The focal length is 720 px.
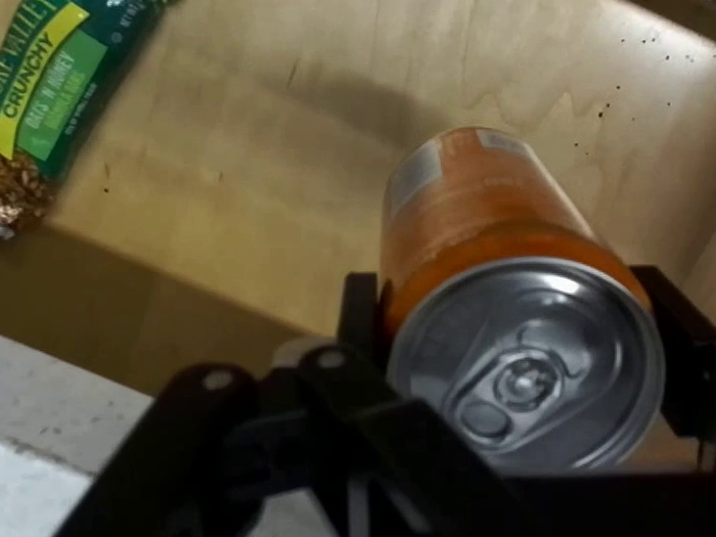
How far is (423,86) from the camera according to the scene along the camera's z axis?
0.280m

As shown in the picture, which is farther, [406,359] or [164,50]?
[164,50]

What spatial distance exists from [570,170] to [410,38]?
0.273ft

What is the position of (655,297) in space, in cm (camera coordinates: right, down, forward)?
(6.2, 0.6, 14.8)

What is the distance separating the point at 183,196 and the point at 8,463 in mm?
157

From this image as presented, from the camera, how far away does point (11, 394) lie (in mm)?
168

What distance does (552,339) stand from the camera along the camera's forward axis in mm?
140

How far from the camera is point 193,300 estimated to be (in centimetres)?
31.0

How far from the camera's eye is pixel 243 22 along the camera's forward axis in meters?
0.276

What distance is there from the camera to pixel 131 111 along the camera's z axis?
0.291 metres

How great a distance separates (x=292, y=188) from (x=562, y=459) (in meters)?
0.179

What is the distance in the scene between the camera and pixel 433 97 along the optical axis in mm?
281

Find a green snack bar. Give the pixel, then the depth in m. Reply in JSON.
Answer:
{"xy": [42, 55], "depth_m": 0.263}

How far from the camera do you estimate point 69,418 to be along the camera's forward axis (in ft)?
0.551

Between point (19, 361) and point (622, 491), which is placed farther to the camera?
point (19, 361)

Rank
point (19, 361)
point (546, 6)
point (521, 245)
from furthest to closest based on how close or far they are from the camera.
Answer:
1. point (546, 6)
2. point (19, 361)
3. point (521, 245)

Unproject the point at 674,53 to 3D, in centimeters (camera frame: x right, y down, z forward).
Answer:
(12.0, -8.2, 26.8)

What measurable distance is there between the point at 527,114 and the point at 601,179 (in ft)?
0.132
